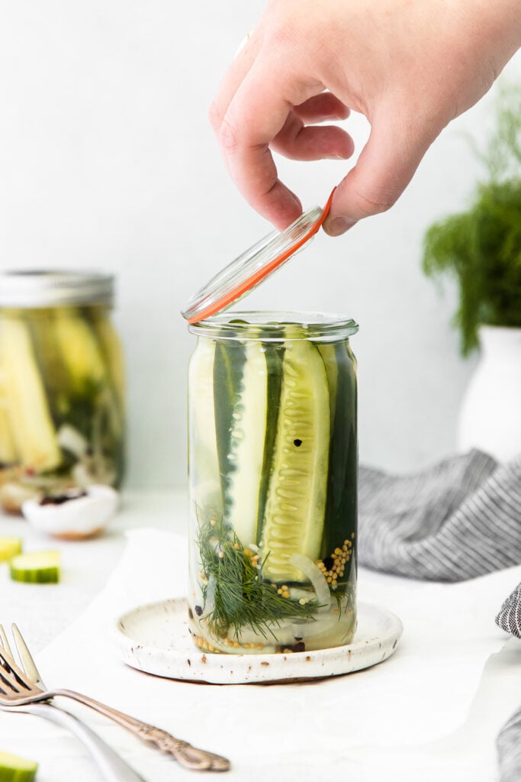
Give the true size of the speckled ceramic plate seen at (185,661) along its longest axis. It comes to about 0.107 m.
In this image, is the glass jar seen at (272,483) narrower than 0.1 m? yes
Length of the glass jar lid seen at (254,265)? 0.074 m, roughly.
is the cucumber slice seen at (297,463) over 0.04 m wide no
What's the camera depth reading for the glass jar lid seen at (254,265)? Looks like 0.537 m.
